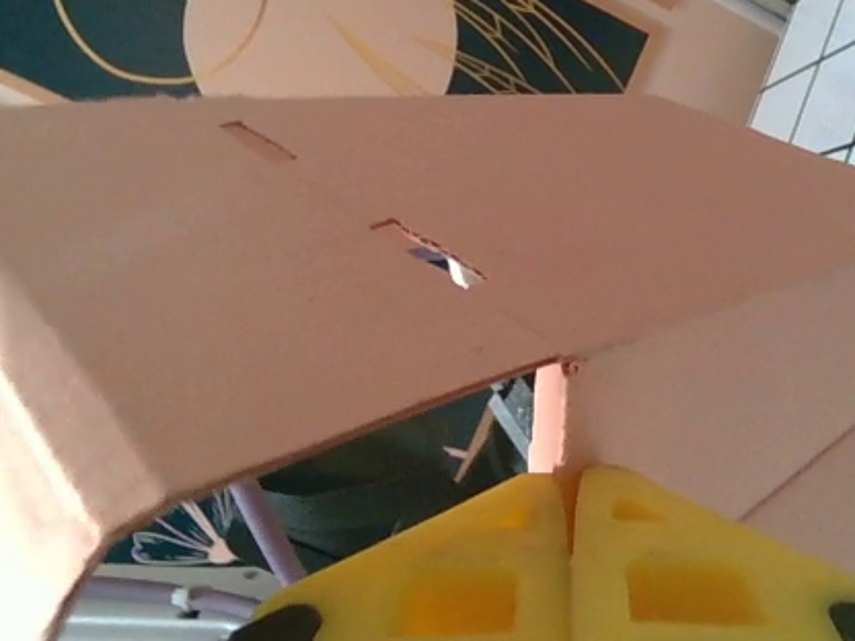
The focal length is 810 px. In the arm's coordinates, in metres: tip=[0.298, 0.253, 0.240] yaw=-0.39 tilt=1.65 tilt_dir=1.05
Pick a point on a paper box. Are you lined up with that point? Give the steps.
Paper box: at (136, 282)
Spot straight below the gripper: (568, 517)
Error right in the image ≈ 0.006 m (measured parallel to the ground, though from here the point appears left of the landing spot)
Error up in the image ≈ -0.005 m (measured parallel to the ground, though from here the point appears above the landing spot)
Image right, in the arm's axes = (cos(yaw), sin(yaw)) = (cos(-0.39), sin(-0.39)) = (0.925, -0.380)
Image up, in the arm's axes = (-sin(yaw), cos(yaw)) = (0.380, 0.925)
Move = error right × image right + error up × image up = 0.006 × (0.925, -0.380) + (-0.005) × (0.380, 0.925) = (0.004, -0.007) m
Target = tip + move = (0.298, 0.253) + (0.004, -0.007) = (0.302, 0.246) m
Length of the move = √(0.004² + (-0.007)²) = 0.008 m
Lined up (within 0.02 m)? 0.008 < 0.02, so yes
